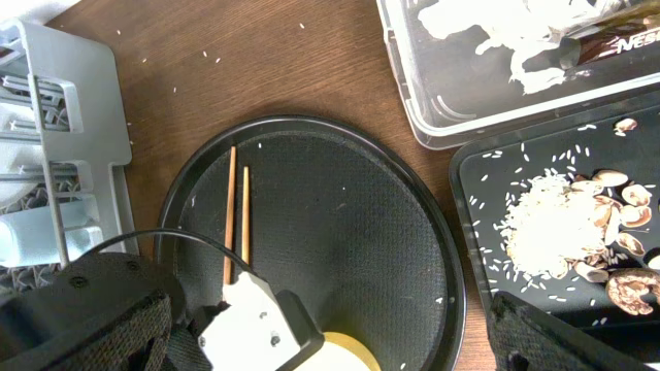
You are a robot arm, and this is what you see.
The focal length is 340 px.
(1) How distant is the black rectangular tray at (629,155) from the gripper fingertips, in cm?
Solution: 30.2 cm
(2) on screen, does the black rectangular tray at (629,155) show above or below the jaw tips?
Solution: above
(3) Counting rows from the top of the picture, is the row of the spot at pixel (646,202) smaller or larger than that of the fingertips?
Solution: smaller
